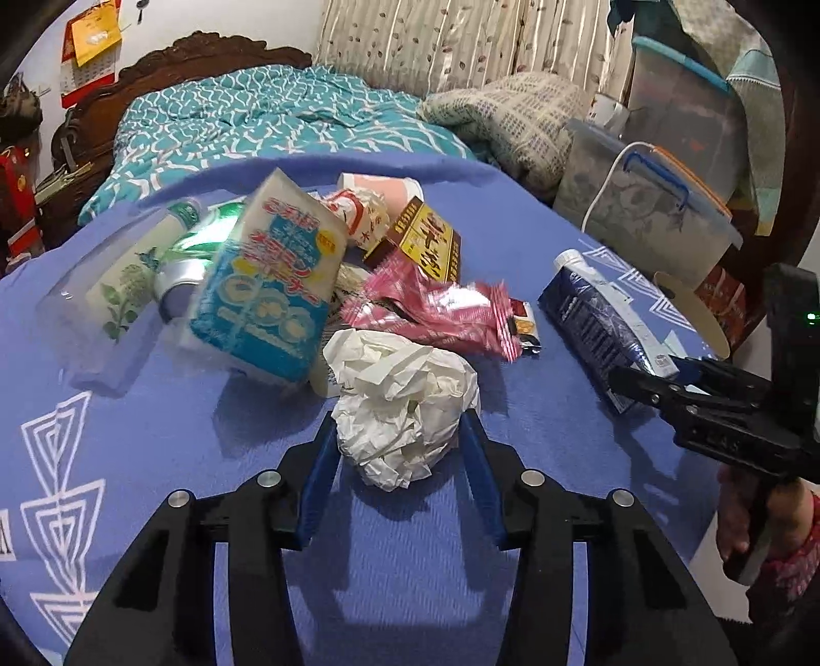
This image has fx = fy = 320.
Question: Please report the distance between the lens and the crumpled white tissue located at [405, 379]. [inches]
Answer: 4 inches

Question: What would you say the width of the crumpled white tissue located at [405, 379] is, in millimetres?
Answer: 60 millimetres

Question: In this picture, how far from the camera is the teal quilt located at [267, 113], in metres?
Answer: 0.90 metres

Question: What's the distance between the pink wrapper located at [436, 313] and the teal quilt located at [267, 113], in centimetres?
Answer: 128 centimetres

